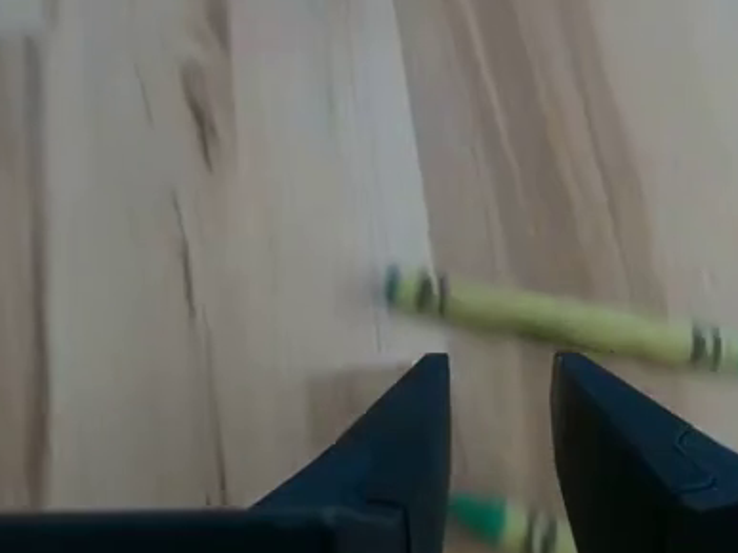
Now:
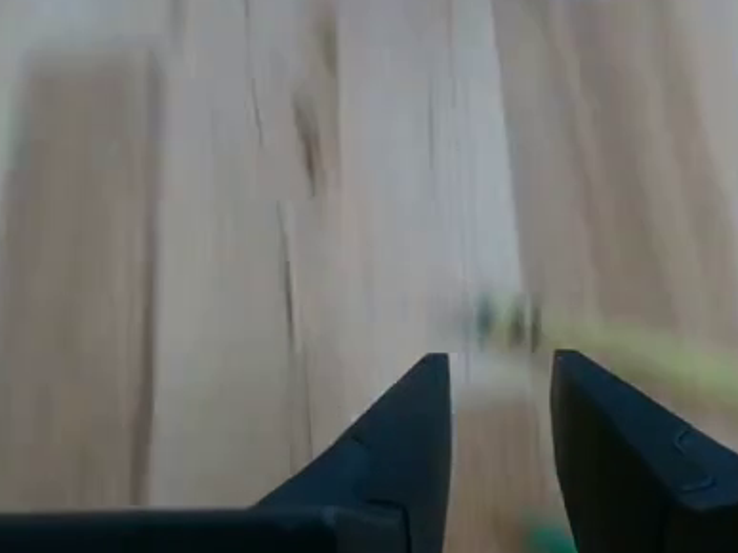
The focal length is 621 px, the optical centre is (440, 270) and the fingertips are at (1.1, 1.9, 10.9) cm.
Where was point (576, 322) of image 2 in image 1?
[489, 287]
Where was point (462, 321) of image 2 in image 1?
[370, 293]
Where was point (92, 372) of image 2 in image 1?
out of view
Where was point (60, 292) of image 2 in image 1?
out of view
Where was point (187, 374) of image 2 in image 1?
[87, 375]
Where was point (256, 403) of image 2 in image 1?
[161, 398]
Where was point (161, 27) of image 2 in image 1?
[37, 20]
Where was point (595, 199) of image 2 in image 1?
[503, 160]
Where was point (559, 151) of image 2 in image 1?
[464, 113]
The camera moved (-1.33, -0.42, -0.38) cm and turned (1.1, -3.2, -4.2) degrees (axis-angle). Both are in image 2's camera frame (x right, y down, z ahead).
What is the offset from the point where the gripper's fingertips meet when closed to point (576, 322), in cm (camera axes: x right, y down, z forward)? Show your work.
Same point in image 1: (489, 287)
Lens distortion: small
Corrected for the turn = (489, 287) rotated by (-1.1, 3.2, 4.2) degrees = (522, 304)
Disparity in x = 522 - 576 = -54 px
Pixels from centre = 522 - 440 = 82 px
Depth = (focal length * move right - pixels from centre * move ahead) / disparity = (621 * (-1.33) - 82 * (-0.38)) / (-54) = (-825.93 - (-31.16)) / (-54) = -794.77 / (-54) = 14.7 cm
Right of the camera = (x - centre x) * depth / focal length = (576 - 440) * 14.7 / 621 = 3.2 cm
Down from the camera = (y - centre y) * depth / focal length = (322 - 270) * 14.7 / 621 = 1.2 cm
Offset = (right, down, depth) - fingertips = (3.2, 1.2, 14.7) - (1.1, 1.9, 10.9) = (2.1, -0.7, 3.8) cm
Would closing now pinch that exact spot? no
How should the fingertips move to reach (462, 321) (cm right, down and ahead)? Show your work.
Same point in image 1: (370, 293)
Lens distortion: small
Corrected for the turn = (370, 293) rotated by (-1.1, 3.2, 4.2) degrees = (403, 301)
Disparity in x = 403 - 462 = -59 px
Pixels from centre = 403 - 440 = -37 px
Depth = (focal length * move right - pixels from centre * move ahead) / disparity = (621 * (-1.33) - (-37) * (-0.38)) / (-59) = (-825.93 - 14.06) / (-59) = -839.99 / (-59) = 14.2 cm
Right of the camera = (x - centre x) * depth / focal length = (462 - 440) * 14.2 / 621 = 0.5 cm
Down from the camera = (y - centre y) * depth / focal length = (321 - 270) * 14.2 / 621 = 1.2 cm
Offset = (right, down, depth) - fingertips = (0.5, 1.2, 14.2) - (1.1, 1.9, 10.9) = (-0.6, -0.7, 3.3) cm
Would closing now pinch that exact spot? no
